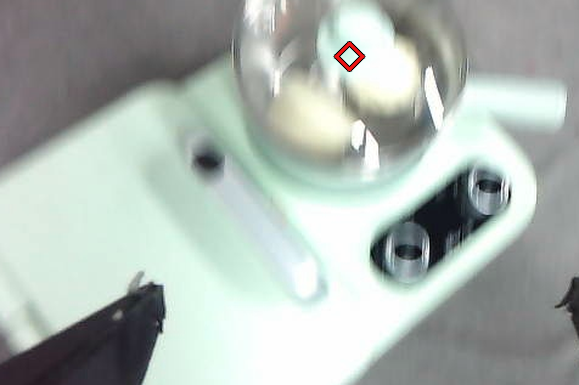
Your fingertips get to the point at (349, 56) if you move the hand one centimetre left, two centimetres up and twenty-three centimetres forward.
